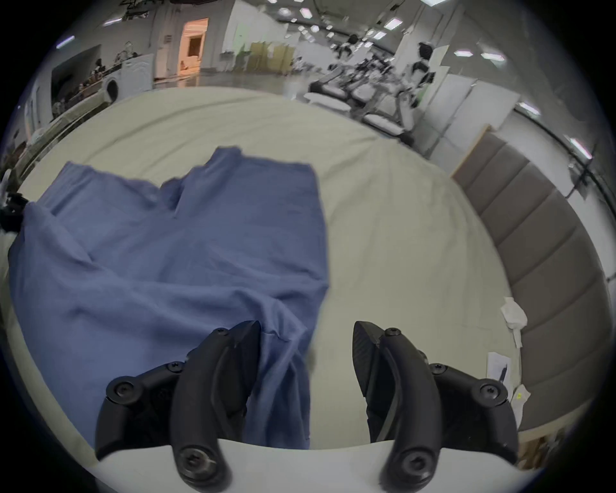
- From where this photo was taken, how far away is the spot at [200, 135]? Round it.
- 25 cm.
- Is it the case that the spot at [362, 216] lies farther from the camera than the spot at [362, 153]? (Y/N)
- N.
- What's the distance to the spot at [346, 87] from the camera position? Round it.
- 301 cm.
- is the spot at [396, 108] nearer to camera compared to the spot at [220, 293]
(Y/N)
- N.
